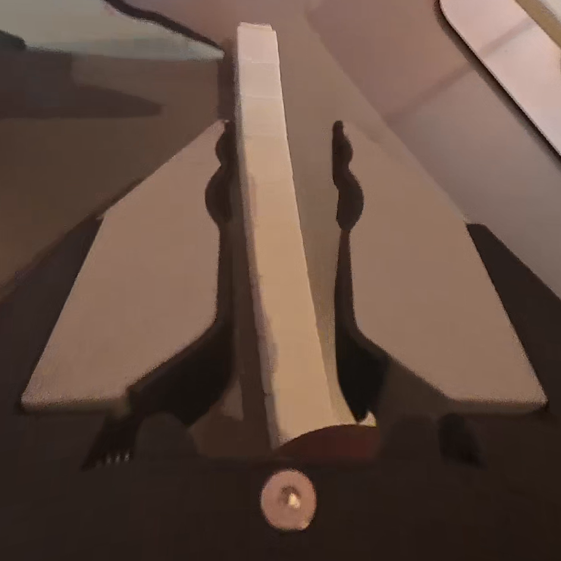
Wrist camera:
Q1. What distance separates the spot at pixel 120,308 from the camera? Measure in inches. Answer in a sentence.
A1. The spot at pixel 120,308 appears at a camera distance of 3.1 inches.

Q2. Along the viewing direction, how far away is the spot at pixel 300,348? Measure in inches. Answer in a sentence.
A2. The depth of the spot at pixel 300,348 is 7.2 inches.

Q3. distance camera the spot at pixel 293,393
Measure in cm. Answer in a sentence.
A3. The spot at pixel 293,393 lies at roughly 17.9 centimetres from the camera.

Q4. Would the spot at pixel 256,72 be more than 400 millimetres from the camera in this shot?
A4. no

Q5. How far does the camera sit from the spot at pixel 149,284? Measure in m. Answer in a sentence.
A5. From the lens, the spot at pixel 149,284 is about 0.082 metres away.

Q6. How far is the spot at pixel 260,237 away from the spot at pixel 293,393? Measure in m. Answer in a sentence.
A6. As the crow flies, the spot at pixel 260,237 to the spot at pixel 293,393 is 0.057 metres.

